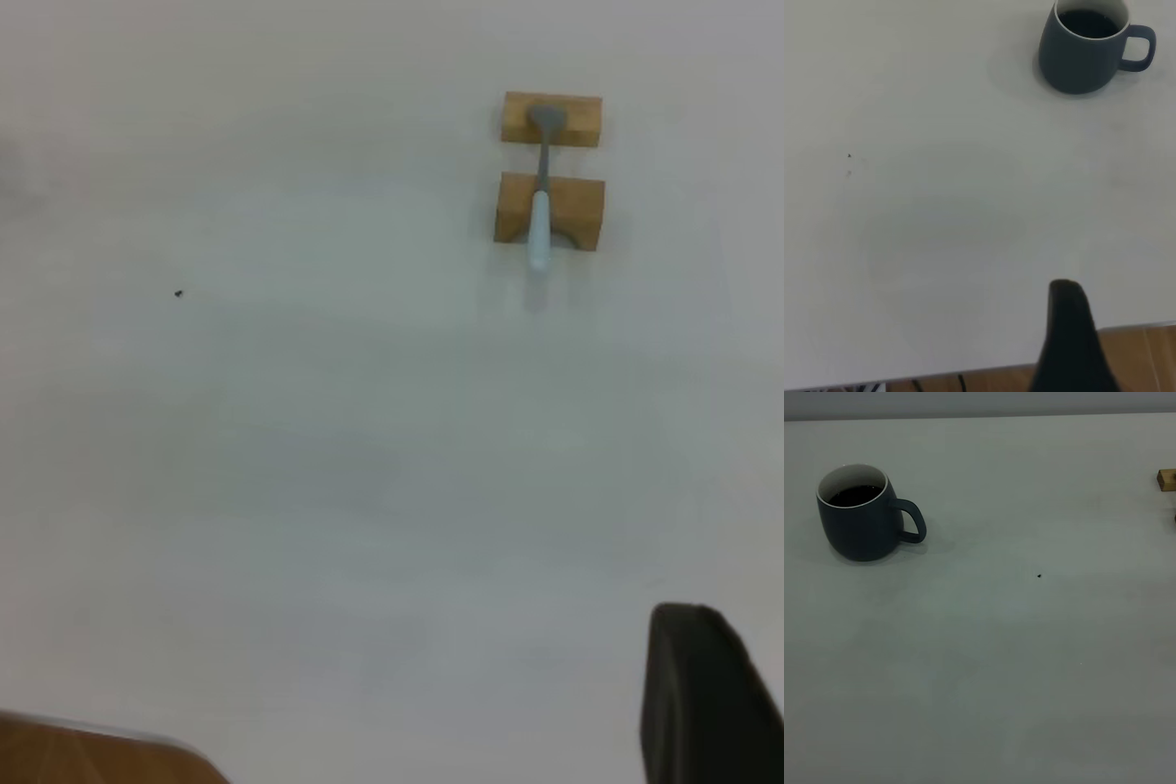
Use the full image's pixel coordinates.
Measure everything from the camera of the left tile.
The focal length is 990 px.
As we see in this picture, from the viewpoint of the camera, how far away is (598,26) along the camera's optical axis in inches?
26.62

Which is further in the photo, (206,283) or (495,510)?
(206,283)

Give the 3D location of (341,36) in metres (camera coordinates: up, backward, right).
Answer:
(0.240, -0.676, -0.034)

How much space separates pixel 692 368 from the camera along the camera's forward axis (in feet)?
1.768

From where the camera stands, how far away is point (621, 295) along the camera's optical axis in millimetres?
565

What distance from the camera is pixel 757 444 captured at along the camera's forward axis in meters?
0.514

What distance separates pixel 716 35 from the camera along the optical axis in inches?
26.35

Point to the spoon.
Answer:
(543,195)

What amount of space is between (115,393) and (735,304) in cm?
34.6

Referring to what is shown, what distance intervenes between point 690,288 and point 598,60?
189mm

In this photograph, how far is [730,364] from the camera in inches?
21.25

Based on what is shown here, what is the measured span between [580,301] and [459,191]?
0.345 feet

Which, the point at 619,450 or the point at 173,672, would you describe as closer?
the point at 173,672

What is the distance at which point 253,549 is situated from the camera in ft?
1.610

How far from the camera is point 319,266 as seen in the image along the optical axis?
0.579 metres

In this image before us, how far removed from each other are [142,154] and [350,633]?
13.19 inches

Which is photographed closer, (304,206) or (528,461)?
(528,461)

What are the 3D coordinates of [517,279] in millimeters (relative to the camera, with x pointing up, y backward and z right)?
(64, -572, 72)
